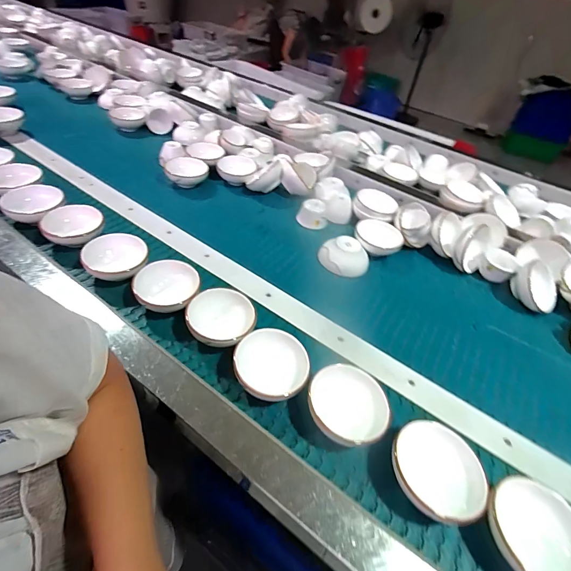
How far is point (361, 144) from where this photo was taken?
3.630ft

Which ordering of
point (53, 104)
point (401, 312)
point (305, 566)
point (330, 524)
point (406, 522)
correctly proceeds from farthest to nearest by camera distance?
point (53, 104), point (305, 566), point (401, 312), point (406, 522), point (330, 524)

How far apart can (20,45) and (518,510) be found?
7.033 feet

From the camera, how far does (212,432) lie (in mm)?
419

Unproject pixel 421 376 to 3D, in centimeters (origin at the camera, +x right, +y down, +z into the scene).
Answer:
(22.2, 14.8, 58.0)

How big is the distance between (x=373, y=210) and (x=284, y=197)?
0.262m

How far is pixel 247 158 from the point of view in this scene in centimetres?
95.8

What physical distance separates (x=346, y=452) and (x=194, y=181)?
2.271 ft

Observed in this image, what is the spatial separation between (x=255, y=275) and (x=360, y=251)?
0.231m

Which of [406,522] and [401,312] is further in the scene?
[401,312]

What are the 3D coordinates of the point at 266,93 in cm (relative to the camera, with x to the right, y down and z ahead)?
(-8.8, -88.7, 152.4)

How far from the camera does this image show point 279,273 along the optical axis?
2.307 ft

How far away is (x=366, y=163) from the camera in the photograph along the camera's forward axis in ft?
3.596

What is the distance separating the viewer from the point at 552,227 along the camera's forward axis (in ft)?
2.917

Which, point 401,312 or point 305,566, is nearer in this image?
point 401,312

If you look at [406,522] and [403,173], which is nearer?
[406,522]

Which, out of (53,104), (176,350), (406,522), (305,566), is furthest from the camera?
(53,104)

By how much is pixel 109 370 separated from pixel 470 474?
0.424 metres

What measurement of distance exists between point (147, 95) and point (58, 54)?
0.526 metres

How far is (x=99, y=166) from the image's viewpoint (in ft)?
3.010

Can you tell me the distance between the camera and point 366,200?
85.5 cm

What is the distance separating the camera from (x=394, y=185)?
1.000 metres

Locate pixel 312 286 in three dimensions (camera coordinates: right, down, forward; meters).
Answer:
(0.053, 0.001, 0.685)
